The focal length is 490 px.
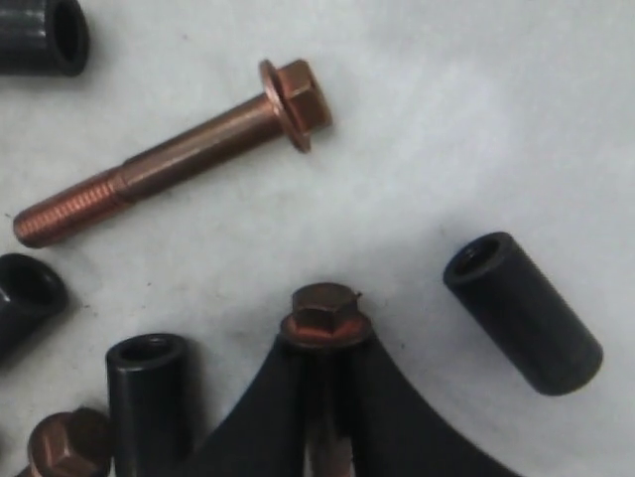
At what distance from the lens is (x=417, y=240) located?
0.362 ft

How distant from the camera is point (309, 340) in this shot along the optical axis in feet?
0.329

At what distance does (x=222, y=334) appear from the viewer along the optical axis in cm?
11.6

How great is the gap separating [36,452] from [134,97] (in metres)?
0.083

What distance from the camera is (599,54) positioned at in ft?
0.333

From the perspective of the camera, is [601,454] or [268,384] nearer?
[268,384]

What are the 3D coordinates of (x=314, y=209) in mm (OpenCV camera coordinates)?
(-1, -2, 110)

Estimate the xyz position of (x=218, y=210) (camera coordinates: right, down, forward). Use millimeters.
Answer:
(-23, -2, 110)

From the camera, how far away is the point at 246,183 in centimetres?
10.9

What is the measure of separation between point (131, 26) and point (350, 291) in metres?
0.073

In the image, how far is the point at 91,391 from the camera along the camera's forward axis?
0.120 meters

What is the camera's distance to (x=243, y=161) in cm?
10.8

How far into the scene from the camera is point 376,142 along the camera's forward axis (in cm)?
10.6

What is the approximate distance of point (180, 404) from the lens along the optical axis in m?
0.109

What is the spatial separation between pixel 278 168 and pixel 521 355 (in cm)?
6.7

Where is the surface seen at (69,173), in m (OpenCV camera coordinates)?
(-0.056, -0.010, 0.109)

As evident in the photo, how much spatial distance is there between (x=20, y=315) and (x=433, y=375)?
93 mm

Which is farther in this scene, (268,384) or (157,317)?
(157,317)

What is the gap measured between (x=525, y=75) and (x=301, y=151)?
1.97 inches

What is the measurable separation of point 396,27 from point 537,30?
29mm
